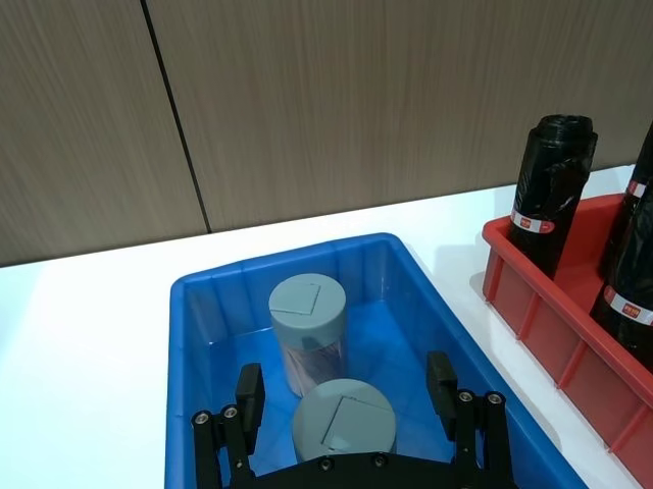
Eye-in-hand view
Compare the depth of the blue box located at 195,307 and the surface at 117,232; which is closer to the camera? blue box located at 195,307
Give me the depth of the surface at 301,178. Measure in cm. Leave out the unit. 45.7
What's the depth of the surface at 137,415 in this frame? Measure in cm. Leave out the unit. 29.2
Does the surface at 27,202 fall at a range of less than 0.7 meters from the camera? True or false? true
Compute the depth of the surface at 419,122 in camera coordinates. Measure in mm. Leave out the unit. 449
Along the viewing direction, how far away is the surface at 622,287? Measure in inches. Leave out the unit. 8.6
